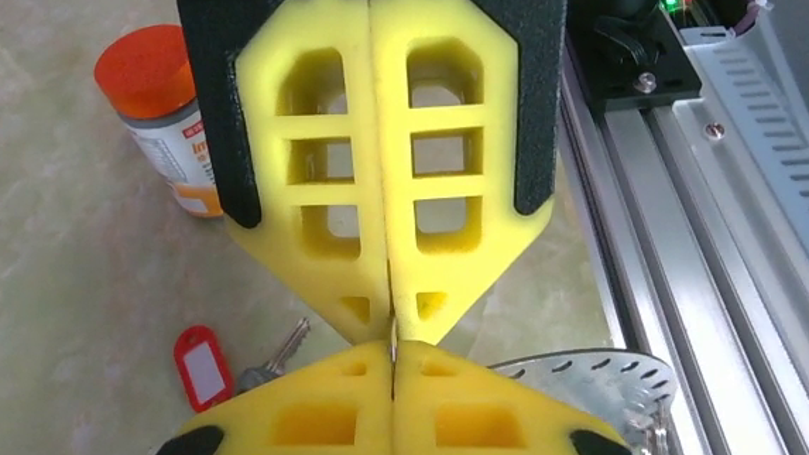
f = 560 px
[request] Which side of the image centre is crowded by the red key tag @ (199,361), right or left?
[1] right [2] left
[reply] 2
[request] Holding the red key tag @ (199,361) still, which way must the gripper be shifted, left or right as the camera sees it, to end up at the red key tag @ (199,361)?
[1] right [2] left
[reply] 2
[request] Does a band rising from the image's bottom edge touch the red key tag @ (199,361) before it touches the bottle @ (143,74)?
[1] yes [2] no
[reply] 1
